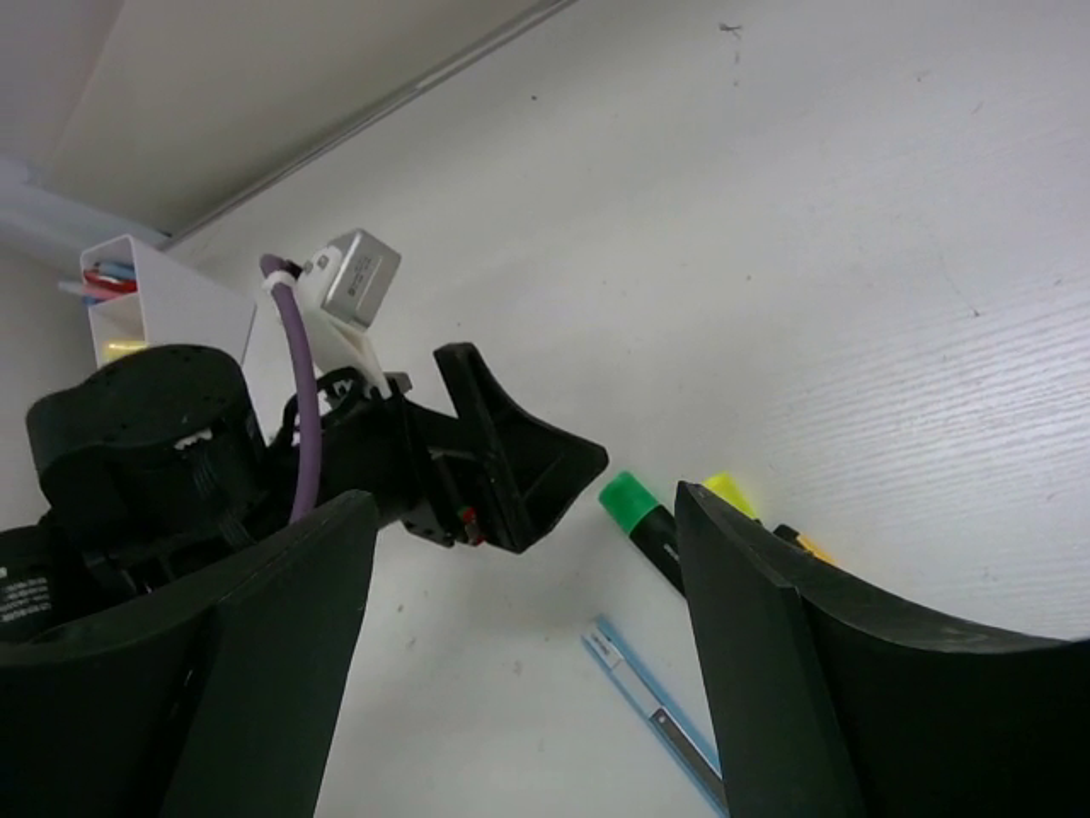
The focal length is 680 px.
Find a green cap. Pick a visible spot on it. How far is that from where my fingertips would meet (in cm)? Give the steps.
Where the fingertips would meet: pixel (524, 501), depth ≈ 14.9 cm
Green cap: pixel (622, 498), depth ≈ 39.5 cm
Ahead = object depth - fingertip depth = 39.5 - 14.9 = 24.6 cm
Right of the fingertips ≈ 4.9 cm
Down from the fingertips ≈ 3.0 cm
Straight-line distance = sqrt(ahead^2 + right^2 + down^2) = sqrt(24.6^2 + 4.9^2 + 3.0^2) = 25.3 cm
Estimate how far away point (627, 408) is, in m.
0.431
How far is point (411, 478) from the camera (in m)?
0.310
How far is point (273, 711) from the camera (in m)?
0.094
